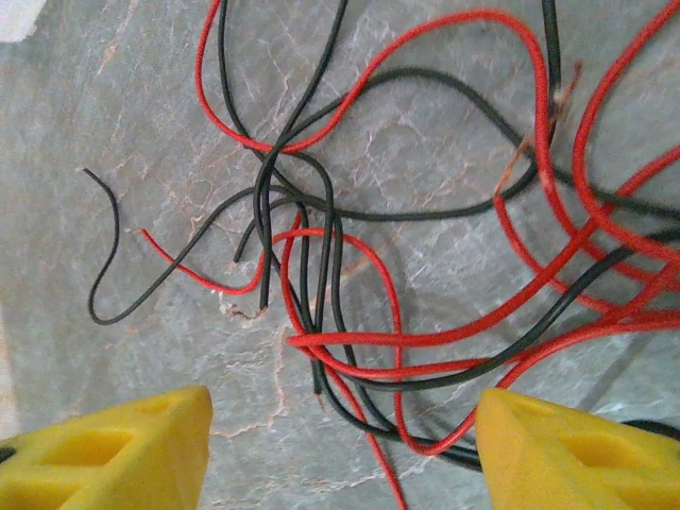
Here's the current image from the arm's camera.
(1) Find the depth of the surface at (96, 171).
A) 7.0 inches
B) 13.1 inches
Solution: B
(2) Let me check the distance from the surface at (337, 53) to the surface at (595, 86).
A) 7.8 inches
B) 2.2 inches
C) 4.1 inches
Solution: C
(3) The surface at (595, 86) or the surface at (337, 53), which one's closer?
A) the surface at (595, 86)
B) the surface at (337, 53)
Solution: A
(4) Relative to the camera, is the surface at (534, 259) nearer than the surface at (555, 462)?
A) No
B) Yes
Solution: A
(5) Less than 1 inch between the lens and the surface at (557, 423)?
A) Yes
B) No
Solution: B
